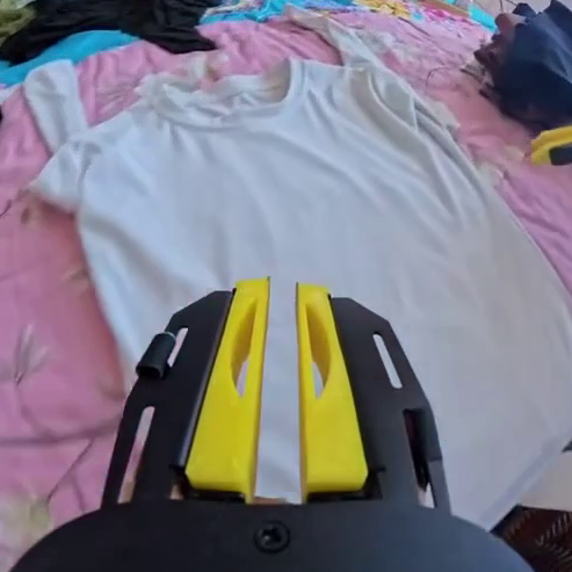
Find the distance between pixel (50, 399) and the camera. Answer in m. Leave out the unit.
0.235

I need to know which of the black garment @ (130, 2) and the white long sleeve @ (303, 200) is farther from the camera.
black garment

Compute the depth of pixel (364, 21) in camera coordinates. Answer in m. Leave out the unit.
0.655

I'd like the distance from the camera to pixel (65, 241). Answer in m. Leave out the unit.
0.307

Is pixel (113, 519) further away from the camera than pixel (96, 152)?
Nope.

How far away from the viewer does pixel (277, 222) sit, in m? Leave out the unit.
0.341

